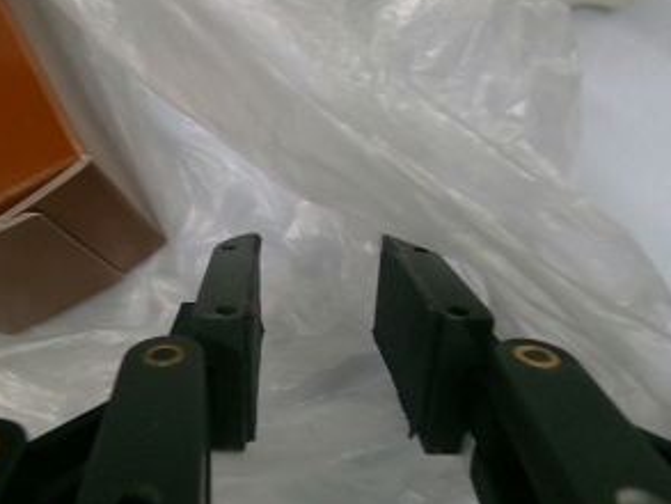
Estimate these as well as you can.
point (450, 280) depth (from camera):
9.1 cm.
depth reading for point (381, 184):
13.1 cm.
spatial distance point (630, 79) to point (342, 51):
8.2 cm.
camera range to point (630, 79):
15.1 cm.
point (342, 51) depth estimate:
14.2 cm.
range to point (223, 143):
14.2 cm.
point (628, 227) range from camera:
13.9 cm.
